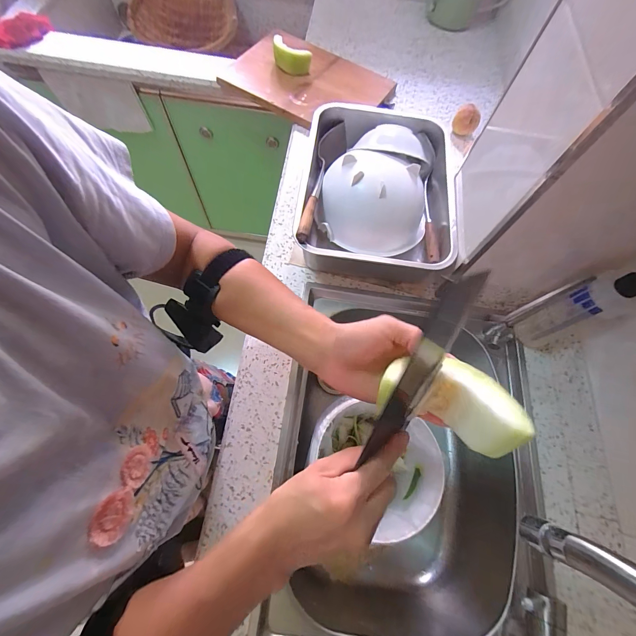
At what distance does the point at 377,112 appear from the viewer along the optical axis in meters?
0.678

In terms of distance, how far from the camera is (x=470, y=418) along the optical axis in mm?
245

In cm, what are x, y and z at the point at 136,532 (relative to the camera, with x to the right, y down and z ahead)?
(-15.4, 18.3, 26.4)

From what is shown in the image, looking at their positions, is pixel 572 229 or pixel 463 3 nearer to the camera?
pixel 572 229

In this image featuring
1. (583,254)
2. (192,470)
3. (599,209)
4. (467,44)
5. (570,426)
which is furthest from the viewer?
(467,44)

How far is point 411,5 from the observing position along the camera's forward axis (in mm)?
992

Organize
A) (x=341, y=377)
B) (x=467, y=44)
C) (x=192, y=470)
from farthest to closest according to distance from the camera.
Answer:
1. (x=467, y=44)
2. (x=192, y=470)
3. (x=341, y=377)

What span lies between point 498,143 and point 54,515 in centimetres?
84.6

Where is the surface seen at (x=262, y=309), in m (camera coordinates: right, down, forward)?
(-0.056, -0.009, 0.312)

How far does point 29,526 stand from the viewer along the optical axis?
0.597 ft

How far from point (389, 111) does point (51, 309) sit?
0.730 metres

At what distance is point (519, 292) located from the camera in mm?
559

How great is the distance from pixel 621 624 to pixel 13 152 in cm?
78.0

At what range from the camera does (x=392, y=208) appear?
0.569 meters

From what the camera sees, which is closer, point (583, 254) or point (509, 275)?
point (583, 254)

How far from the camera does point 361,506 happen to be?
0.731 ft

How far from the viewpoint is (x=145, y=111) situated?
895mm

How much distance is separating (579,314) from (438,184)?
1.192ft

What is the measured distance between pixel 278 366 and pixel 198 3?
1282 millimetres

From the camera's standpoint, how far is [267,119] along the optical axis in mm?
922

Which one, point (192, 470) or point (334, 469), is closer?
point (334, 469)

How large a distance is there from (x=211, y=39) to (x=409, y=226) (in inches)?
42.31

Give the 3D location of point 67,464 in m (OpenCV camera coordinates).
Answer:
(-0.172, 0.101, 0.213)
